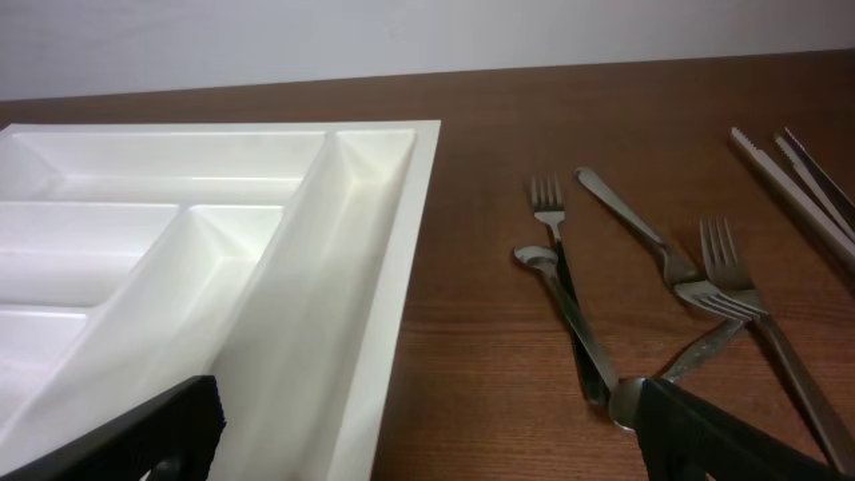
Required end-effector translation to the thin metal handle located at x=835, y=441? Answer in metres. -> Head 0.197 m right, 0.103 m down and 0.078 m forward.
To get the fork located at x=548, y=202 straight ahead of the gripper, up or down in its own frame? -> In the gripper's frame, pointing straight at the fork located at x=548, y=202 requires the gripper to move down.
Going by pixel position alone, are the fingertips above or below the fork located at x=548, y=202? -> In the image, the fingertips are below the fork located at x=548, y=202.
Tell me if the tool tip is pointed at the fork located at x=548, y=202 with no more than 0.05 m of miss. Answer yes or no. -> no
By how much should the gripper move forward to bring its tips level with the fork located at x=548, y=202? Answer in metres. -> About 0.263 m along the axis.
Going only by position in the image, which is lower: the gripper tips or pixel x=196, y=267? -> In the image, the gripper tips appear lower than pixel x=196, y=267.
